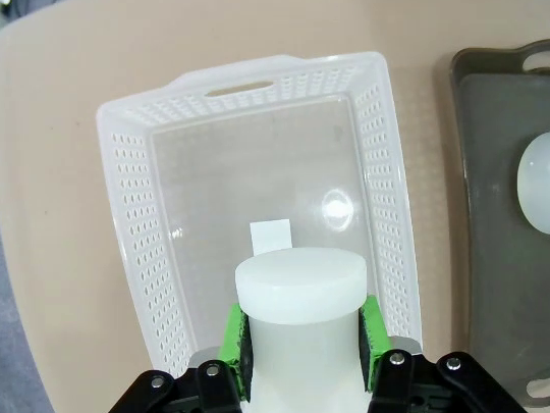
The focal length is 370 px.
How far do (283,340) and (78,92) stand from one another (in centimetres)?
31.4

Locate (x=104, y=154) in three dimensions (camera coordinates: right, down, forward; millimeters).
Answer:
(-125, -39, 249)

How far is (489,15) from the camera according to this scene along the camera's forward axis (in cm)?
30.3

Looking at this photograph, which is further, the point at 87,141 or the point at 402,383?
the point at 87,141

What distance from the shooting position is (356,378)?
13.0 cm

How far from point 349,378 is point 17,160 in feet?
1.225

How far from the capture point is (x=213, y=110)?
0.298 m

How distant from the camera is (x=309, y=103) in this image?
1.024ft

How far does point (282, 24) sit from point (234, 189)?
155 mm

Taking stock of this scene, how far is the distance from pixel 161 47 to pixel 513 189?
1.200 feet

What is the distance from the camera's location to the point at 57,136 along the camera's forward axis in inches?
12.53

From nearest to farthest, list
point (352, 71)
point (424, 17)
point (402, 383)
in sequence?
point (402, 383)
point (352, 71)
point (424, 17)

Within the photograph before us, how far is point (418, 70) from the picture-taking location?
0.310 m

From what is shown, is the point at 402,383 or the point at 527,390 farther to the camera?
the point at 527,390

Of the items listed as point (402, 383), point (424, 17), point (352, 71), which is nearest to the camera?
point (402, 383)

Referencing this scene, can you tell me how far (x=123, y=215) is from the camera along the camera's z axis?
25.8cm

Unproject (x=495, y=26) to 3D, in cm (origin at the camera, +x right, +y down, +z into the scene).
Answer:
(22.7, -19.1, 30.4)

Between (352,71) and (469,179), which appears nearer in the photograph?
(352,71)

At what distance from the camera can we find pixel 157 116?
0.281 metres

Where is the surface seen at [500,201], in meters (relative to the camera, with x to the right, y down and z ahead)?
(0.221, -0.007, 0.315)

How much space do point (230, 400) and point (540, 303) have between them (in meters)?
0.391

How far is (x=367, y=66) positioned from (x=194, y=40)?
16.1 centimetres

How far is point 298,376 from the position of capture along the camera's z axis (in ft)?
0.413
